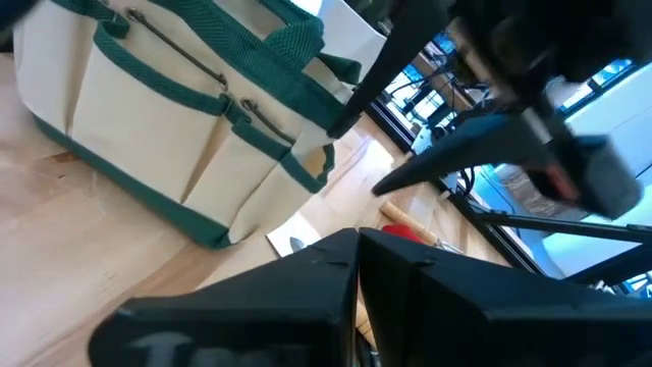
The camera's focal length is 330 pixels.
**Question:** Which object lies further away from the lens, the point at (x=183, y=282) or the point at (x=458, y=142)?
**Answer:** the point at (x=183, y=282)

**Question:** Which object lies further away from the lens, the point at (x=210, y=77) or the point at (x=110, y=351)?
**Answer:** the point at (x=210, y=77)

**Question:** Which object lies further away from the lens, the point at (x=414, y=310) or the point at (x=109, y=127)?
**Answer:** the point at (x=109, y=127)

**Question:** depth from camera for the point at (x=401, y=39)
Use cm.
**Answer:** about 14.5cm

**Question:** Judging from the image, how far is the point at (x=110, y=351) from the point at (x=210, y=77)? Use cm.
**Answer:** about 16.9cm

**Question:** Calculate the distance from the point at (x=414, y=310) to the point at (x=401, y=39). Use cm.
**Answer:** about 12.2cm

